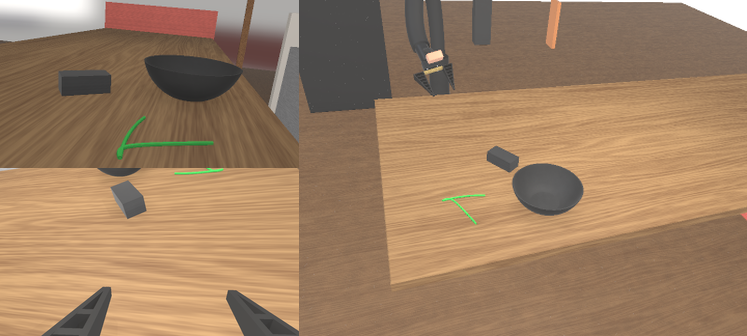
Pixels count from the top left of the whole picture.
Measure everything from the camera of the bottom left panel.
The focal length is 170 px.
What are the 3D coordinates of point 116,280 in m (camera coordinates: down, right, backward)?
(0.041, -0.046, -0.245)

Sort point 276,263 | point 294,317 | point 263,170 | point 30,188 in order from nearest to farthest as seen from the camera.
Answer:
1. point 294,317
2. point 276,263
3. point 263,170
4. point 30,188

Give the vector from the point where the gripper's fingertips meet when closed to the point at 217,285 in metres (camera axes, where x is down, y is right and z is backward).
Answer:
(0.019, 0.072, -0.116)

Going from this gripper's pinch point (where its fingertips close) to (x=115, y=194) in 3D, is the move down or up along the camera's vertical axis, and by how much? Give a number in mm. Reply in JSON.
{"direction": "up", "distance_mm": 140}

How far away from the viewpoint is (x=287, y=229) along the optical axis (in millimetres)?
251

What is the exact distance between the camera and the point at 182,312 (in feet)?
0.649

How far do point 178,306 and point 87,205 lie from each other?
324 mm

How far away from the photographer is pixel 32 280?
276 mm

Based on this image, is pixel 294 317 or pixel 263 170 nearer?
pixel 294 317

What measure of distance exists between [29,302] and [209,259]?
0.264 metres

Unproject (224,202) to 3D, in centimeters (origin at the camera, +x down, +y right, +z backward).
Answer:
(-9.3, 14.0, -32.0)

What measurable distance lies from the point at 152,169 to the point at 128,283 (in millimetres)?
367

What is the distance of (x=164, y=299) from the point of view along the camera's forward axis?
212 mm

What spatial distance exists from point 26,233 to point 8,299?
0.554ft

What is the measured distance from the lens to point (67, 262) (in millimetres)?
289

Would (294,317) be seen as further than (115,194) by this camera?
No

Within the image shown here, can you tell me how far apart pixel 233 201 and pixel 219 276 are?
0.567 ft

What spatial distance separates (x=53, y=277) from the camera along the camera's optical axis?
0.889 ft

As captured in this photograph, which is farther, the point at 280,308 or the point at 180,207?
the point at 180,207

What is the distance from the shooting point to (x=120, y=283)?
24.0 centimetres

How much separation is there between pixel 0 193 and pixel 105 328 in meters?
0.644

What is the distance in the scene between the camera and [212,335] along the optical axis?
0.577 ft

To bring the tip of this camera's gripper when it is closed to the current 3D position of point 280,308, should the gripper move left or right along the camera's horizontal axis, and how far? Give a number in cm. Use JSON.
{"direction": "right", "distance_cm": 12.7}

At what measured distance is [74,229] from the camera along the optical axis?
0.351 m

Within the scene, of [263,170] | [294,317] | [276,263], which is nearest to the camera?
[294,317]

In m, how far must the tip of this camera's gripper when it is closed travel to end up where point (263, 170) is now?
0.410

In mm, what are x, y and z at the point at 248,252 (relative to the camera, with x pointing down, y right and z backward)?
(1, 136, -236)
